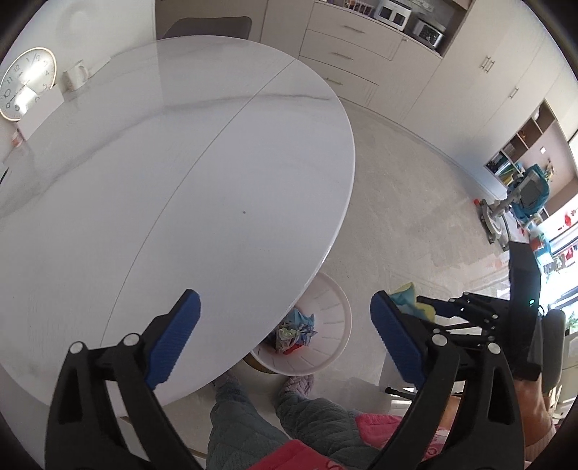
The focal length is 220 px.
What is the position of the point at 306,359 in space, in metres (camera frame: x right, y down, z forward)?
(0.056, 0.315, 0.503)

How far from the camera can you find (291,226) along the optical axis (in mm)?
297

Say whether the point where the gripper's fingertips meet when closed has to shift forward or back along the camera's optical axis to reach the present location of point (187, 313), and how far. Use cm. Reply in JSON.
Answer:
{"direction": "back", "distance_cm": 3.5}

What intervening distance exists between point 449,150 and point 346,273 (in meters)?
2.02

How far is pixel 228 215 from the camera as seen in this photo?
0.29 m

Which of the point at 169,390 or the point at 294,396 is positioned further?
the point at 294,396

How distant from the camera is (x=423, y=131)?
1.81 m

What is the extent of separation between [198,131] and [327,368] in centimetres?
103.0

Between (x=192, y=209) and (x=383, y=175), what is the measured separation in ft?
5.06

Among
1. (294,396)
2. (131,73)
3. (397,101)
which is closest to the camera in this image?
(131,73)

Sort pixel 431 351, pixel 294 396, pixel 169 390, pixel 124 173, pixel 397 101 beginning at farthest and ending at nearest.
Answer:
pixel 397 101 > pixel 294 396 > pixel 124 173 > pixel 169 390 > pixel 431 351

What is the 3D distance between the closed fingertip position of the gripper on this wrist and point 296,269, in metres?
0.14

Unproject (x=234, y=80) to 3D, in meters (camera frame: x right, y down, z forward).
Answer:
(-0.124, -0.384, 0.444)

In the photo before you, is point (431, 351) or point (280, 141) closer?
point (431, 351)

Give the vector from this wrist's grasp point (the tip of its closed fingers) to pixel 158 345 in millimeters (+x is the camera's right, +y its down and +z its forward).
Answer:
(-48, 7, -63)

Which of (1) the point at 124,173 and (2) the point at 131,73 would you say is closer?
(1) the point at 124,173

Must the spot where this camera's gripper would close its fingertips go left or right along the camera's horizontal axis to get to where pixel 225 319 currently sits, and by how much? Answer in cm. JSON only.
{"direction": "left", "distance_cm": 6.6}

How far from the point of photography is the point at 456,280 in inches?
49.11

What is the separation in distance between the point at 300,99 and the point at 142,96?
0.39 meters

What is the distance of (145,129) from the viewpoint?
0.33 metres

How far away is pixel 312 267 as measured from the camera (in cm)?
27.7

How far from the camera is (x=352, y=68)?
1532 mm

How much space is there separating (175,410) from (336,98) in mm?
1301

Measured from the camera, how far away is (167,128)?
1.099ft

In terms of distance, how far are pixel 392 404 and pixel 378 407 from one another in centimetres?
9.5

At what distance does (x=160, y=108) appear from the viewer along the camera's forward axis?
1.181 feet

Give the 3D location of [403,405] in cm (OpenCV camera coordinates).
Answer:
(67.1, 95.9, 84.0)
